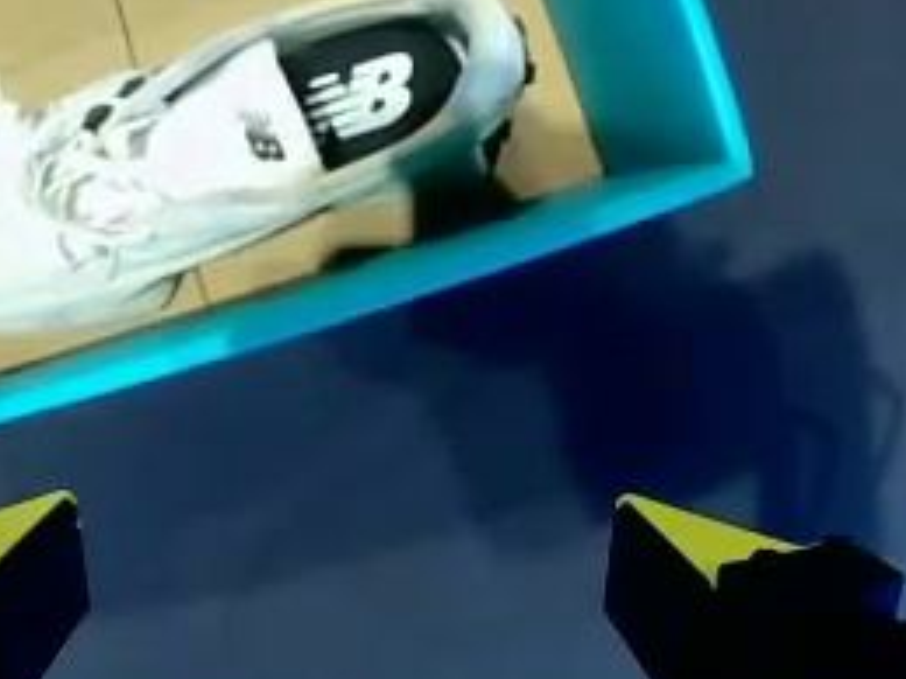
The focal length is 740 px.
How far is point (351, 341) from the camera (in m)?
0.365
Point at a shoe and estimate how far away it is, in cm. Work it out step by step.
Location: (71, 211)
Edge pixels: (192, 53), (248, 245)
Size in pixels = sqrt((248 - 192)**2 + (245 - 53)**2) = 200 px
Physical size ~ 7.5 cm
Depth = focal length * physical size / size in pixels = 740 * 7.5 / 200 = 27.8 cm
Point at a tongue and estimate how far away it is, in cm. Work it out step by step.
Location: (236, 131)
Edge pixels: (197, 80), (247, 192)
Size in pixels = sqrt((247 - 197)**2 + (192 - 80)**2) = 123 px
Physical size ~ 4.6 cm
Depth = focal length * physical size / size in pixels = 740 * 4.6 / 123 = 27.7 cm
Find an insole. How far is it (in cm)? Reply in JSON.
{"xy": [376, 82], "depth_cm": 31.3}
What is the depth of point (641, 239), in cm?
36.1
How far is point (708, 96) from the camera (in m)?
0.225
